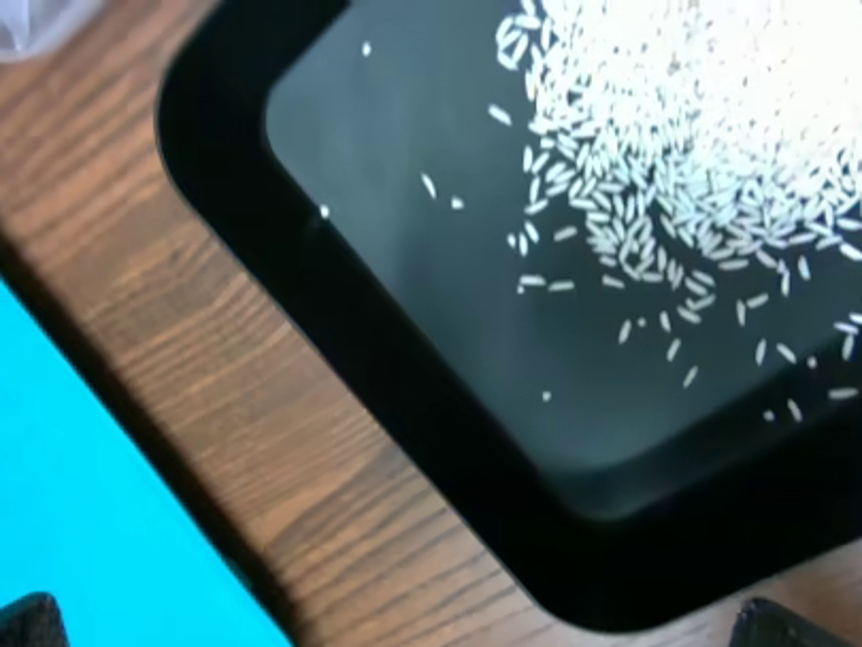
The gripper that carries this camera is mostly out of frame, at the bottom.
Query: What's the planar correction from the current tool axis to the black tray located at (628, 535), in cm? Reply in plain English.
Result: It's 7.2 centimetres right and 6.1 centimetres down in the gripper's frame.
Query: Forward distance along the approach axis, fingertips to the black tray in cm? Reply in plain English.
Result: Looks like 10.3 centimetres.
